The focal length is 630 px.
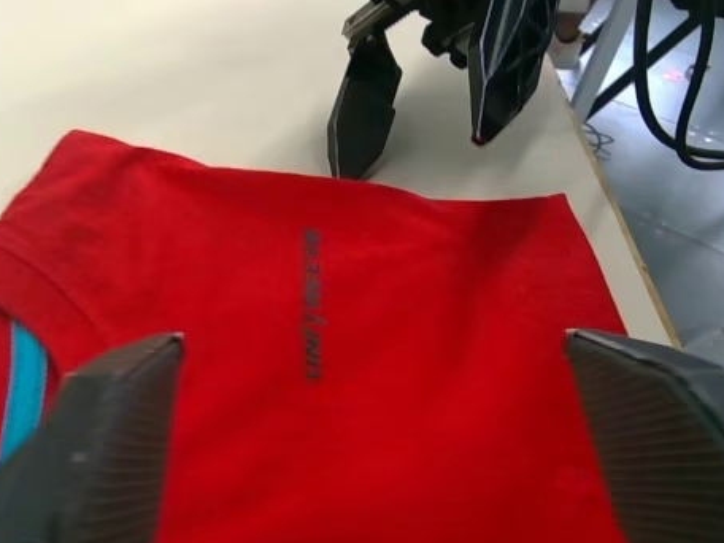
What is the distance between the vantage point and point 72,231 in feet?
0.73

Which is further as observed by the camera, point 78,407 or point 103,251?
point 103,251

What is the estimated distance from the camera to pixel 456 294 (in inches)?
9.05

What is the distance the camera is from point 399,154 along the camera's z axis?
0.28 meters

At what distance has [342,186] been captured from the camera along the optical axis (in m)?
0.26

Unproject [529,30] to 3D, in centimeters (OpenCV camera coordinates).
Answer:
(5.8, -8.4, 22.6)

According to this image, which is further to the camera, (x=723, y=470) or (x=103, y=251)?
(x=103, y=251)

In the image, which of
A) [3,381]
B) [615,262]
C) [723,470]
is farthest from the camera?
[615,262]

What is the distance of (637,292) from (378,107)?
0.441 feet

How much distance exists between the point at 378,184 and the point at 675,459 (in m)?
0.20

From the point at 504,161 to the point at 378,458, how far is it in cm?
15.9

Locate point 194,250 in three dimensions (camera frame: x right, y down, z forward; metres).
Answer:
(-0.062, -0.008, 0.226)

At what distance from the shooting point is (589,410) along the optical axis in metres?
0.10

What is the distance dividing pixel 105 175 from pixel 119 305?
2.60 inches

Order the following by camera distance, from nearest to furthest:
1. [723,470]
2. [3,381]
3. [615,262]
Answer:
[723,470], [3,381], [615,262]

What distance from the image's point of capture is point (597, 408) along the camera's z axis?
96 millimetres

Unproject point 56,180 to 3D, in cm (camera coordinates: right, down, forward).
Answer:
(-12.1, -3.6, 23.7)

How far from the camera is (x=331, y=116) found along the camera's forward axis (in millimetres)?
271

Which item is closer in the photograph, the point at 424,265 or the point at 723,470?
the point at 723,470

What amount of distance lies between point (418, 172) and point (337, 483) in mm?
147

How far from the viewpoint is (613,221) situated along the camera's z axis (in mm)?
269

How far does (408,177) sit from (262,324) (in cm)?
10.0

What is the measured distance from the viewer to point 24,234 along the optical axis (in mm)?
215
